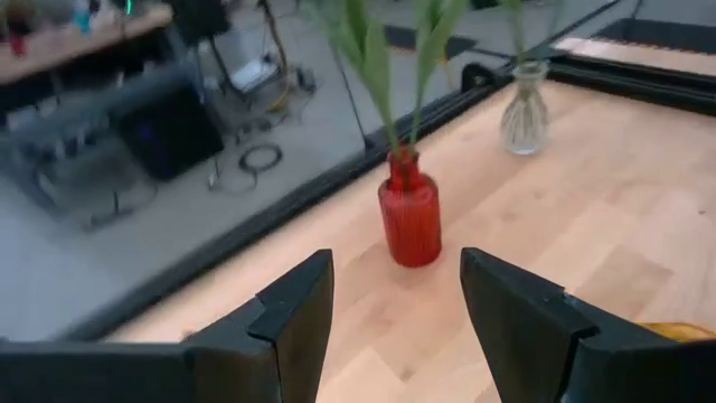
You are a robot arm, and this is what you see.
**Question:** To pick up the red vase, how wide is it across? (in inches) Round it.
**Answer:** About 2 inches

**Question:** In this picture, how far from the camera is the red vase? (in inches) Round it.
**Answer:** About 13 inches

